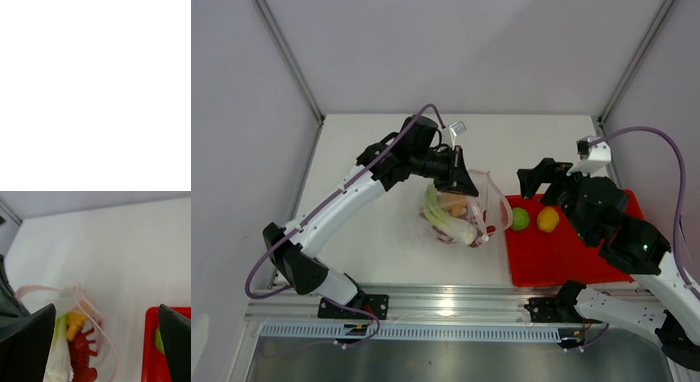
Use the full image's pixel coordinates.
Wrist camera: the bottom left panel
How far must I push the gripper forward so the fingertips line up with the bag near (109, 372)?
74 millimeters

